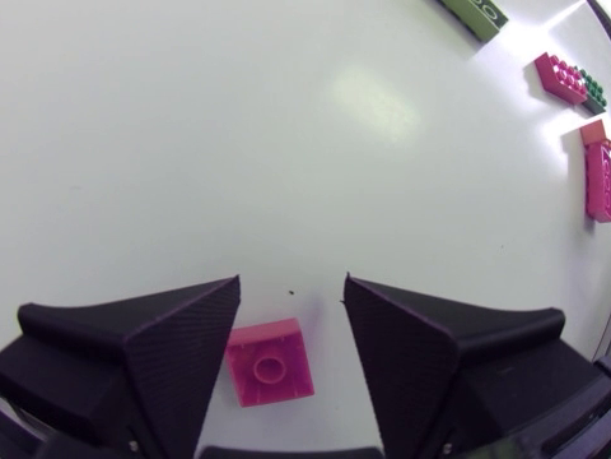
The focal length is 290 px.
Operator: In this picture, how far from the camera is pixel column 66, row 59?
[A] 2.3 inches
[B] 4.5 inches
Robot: B
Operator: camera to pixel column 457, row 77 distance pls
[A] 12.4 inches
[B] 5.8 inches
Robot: B
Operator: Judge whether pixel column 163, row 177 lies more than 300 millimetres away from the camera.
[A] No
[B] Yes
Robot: A
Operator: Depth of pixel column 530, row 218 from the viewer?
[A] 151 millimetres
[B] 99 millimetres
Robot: A
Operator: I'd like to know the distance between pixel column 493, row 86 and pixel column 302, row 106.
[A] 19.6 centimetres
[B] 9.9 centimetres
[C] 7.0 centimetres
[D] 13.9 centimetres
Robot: D
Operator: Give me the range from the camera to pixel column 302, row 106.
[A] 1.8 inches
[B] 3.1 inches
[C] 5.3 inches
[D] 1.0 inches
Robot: C
